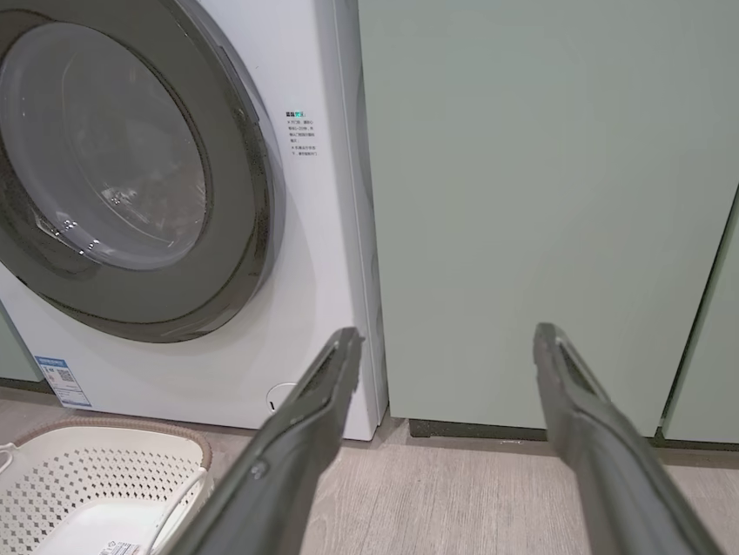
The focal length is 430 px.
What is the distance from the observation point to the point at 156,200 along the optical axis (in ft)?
2.046

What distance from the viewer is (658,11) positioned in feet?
1.150

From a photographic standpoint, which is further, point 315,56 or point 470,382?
point 470,382

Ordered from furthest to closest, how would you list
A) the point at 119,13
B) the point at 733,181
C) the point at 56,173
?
the point at 56,173
the point at 119,13
the point at 733,181

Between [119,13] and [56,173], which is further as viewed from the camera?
[56,173]

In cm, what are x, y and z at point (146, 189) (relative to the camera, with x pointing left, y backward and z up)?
(29.7, -62.0, 11.8)

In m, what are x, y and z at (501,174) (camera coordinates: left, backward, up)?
(-0.148, -0.457, 0.115)

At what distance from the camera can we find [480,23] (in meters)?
0.396

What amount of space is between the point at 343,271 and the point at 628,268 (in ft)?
1.175

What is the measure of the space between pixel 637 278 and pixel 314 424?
1.695ft

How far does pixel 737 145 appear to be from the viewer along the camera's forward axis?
0.380m

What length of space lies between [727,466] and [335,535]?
63.2 cm

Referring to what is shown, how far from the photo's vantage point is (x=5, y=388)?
1.007 metres

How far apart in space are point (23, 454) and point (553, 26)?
0.841 meters

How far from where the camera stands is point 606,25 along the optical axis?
36.7 centimetres

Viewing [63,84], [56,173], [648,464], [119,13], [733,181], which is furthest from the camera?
[56,173]

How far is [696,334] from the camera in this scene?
1.605ft

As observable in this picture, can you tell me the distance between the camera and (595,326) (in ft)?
1.694

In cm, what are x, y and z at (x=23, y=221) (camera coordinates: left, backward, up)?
(47.6, -65.2, 7.8)

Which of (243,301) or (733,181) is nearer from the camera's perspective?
(733,181)

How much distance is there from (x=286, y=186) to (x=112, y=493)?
0.533 meters

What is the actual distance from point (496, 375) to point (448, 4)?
0.466 metres

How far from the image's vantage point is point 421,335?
1.931 feet
